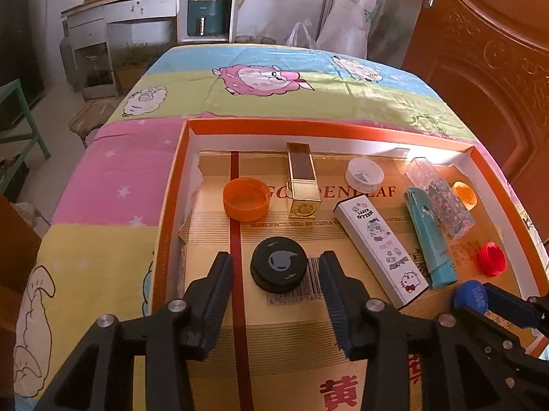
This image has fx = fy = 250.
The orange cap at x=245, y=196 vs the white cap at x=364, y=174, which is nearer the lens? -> The orange cap.
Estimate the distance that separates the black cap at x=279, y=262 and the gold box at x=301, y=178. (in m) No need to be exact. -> Around 0.06 metres.
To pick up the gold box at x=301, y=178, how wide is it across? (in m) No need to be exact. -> Around 0.02 metres.
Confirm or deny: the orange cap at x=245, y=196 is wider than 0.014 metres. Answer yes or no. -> Yes.
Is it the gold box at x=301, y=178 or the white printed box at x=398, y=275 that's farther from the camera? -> The gold box.
